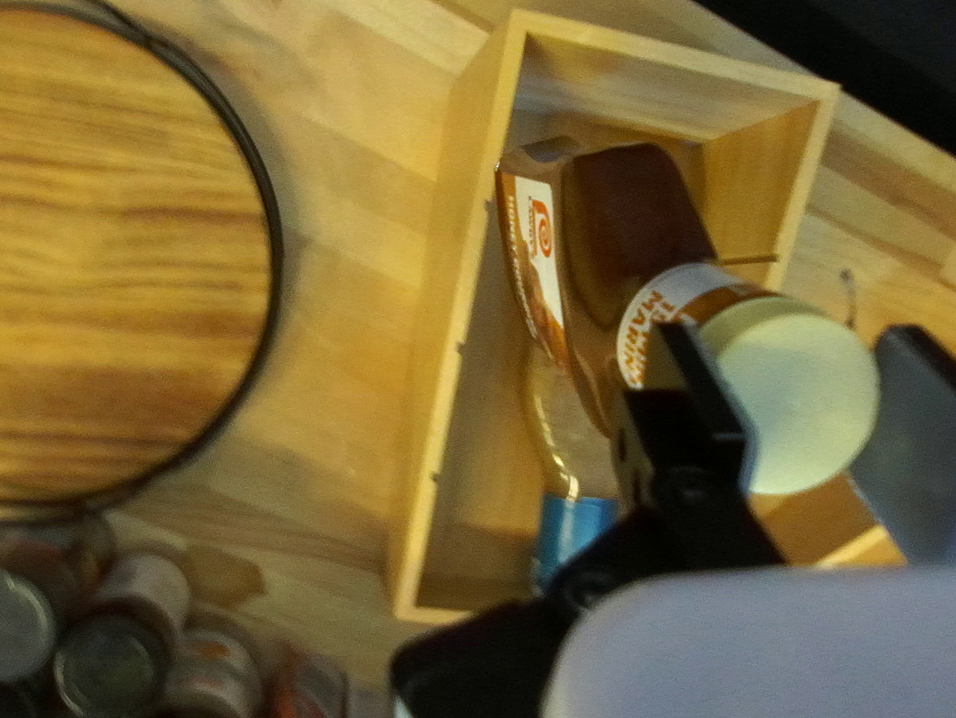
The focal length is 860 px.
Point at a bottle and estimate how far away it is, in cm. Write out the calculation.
Position in the image: (116, 646)
Opposite edges: (73, 623), (173, 653)
Span in pixels = sqrt((173 - 73)^2 + (653 - 623)^2) = 104 px
Actual span: about 4.0 cm
Distance from the camera = focal length * actual span / span in pixels = 860 * 4.0 / 104 = 33.1 cm
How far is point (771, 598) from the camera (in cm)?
7.7
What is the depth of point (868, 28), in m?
0.690
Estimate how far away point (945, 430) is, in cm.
12.9
